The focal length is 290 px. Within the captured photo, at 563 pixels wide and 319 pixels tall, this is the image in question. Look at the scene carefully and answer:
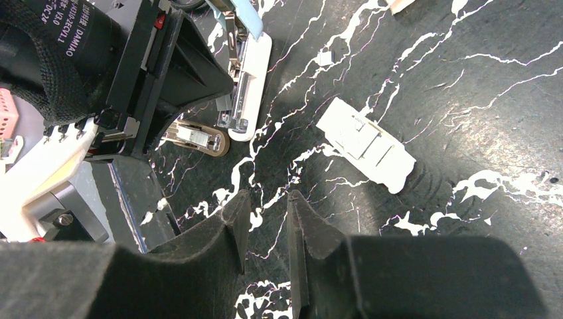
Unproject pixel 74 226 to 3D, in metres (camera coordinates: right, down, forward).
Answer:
(-0.098, 0.030, 0.134)

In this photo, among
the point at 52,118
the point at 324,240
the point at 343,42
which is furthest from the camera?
the point at 343,42

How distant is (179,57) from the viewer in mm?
188

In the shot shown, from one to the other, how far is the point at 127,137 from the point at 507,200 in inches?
8.63

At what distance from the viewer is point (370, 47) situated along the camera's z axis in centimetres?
22.3

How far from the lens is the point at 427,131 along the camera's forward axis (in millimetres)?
198

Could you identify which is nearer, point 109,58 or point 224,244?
point 224,244

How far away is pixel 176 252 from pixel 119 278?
32mm

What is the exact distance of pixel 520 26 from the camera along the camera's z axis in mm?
173

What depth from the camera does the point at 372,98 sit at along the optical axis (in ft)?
0.724

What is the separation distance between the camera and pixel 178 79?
196 mm

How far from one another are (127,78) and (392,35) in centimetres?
18.3

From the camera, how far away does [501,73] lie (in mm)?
177

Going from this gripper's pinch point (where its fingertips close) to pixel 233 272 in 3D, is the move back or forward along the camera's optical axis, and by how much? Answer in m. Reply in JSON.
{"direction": "back", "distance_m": 0.046}

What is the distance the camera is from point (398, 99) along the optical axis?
0.688 ft

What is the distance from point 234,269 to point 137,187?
342 millimetres

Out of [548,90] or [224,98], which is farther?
[224,98]

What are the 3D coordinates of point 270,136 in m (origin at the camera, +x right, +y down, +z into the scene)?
(-0.011, -0.024, 0.272)

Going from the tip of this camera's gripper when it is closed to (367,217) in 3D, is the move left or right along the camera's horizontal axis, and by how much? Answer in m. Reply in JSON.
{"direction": "right", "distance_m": 0.072}

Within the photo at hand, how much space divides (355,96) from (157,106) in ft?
0.478

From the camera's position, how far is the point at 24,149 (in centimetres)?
65.3

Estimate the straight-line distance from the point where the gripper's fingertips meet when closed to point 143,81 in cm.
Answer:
9.5

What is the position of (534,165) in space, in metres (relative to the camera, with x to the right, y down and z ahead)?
(0.147, 0.002, 0.166)

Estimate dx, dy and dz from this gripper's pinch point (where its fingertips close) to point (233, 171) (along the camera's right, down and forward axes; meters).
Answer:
(-0.042, -0.009, 0.146)

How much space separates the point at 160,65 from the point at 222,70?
7.1 centimetres

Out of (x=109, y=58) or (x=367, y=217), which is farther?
(x=367, y=217)

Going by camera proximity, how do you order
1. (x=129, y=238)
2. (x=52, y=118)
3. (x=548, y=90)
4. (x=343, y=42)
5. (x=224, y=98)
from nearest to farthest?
(x=52, y=118)
(x=548, y=90)
(x=343, y=42)
(x=224, y=98)
(x=129, y=238)
